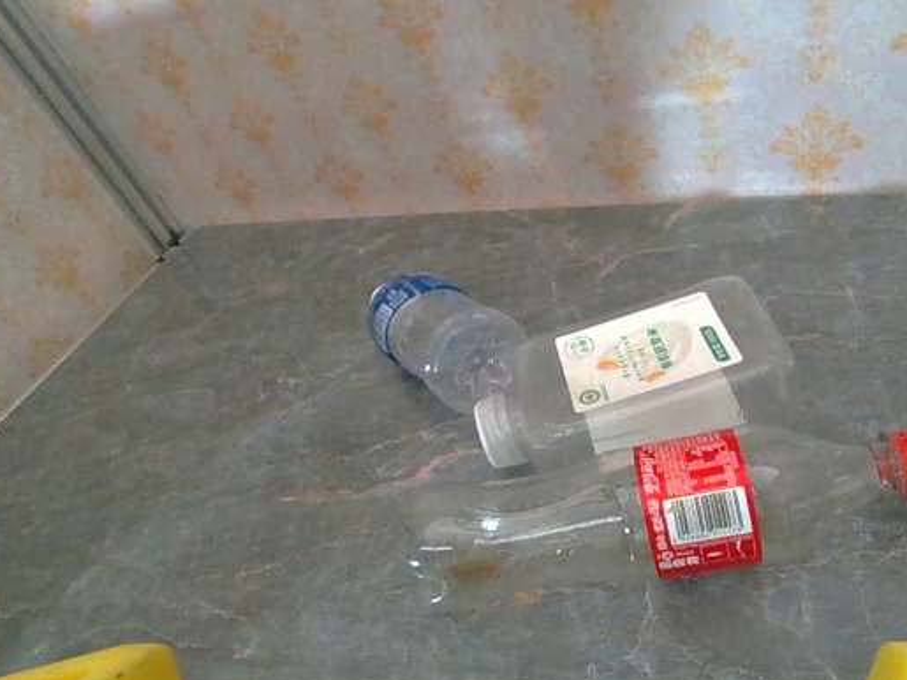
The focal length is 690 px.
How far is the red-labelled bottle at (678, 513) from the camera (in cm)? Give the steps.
Actual size: about 5.8 cm
Endpoints: (668, 442), (688, 574)
Apparent size = sqrt((688 - 668)^2 + (574 - 442)^2) = 134 px
Distance = focal length * actual size / apparent size = 690 * 5.8 / 134 = 29.9 cm
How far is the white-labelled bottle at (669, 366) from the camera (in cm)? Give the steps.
Actual size: about 16.3 cm
Endpoints: (476, 407), (784, 342)
Apparent size = sqrt((784 - 476)^2 + (407 - 342)^2) = 315 px
Distance = focal length * actual size / apparent size = 690 * 16.3 / 315 = 35.7 cm
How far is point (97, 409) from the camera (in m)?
0.57
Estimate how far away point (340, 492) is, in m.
0.43
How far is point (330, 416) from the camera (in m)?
0.48
